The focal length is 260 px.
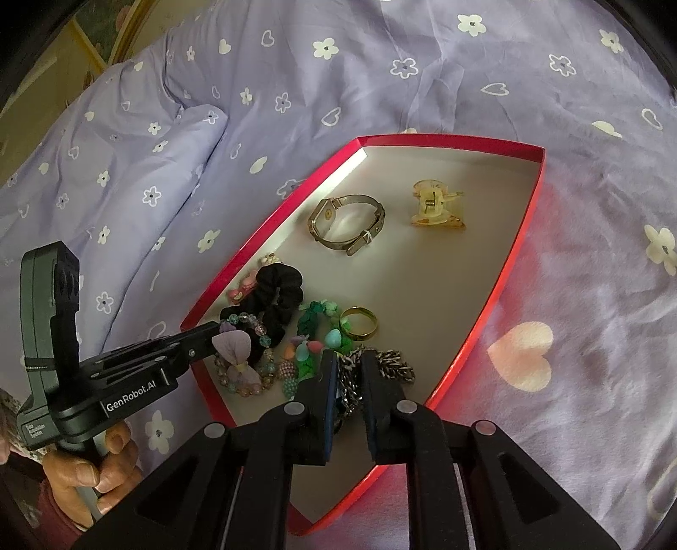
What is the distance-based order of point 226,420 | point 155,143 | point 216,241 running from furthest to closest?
point 155,143, point 216,241, point 226,420

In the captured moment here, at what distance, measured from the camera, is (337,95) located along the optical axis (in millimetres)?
326

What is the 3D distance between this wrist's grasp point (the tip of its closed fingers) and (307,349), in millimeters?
29

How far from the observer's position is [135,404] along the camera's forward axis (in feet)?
0.29

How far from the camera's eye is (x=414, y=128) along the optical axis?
257 millimetres

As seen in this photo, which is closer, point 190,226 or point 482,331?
point 482,331

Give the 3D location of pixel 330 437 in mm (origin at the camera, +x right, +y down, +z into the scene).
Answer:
(-4, 45, 71)

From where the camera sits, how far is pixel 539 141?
15.7 cm

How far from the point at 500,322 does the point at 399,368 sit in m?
0.06

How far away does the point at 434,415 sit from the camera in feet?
0.23

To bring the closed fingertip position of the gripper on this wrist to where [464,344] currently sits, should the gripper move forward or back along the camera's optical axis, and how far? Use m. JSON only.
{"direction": "back", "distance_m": 0.033}

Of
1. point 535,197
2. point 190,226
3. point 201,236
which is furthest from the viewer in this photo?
point 190,226

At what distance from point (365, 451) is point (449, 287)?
0.336 ft

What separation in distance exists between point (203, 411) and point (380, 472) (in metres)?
0.15

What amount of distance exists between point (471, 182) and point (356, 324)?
0.482 ft

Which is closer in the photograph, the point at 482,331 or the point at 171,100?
the point at 482,331

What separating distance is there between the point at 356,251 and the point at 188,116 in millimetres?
676

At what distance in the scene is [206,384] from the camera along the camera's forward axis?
0.548ft

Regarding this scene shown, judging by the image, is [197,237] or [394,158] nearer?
[394,158]

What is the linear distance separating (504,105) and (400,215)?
194 millimetres

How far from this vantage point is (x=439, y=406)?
0.11 metres

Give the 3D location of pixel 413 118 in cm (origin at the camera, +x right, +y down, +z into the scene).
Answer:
(8.5, -21.2, 26.2)

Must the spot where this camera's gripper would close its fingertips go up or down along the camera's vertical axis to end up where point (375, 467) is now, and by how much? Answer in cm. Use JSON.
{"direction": "down", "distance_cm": 3.2}

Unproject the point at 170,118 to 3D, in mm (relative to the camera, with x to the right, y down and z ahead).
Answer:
(-528, -524, 532)

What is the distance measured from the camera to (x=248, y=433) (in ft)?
0.22

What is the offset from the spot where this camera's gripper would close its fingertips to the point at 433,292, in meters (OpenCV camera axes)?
(0.052, -0.035, 0.020)

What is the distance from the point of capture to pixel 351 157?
27.2 centimetres
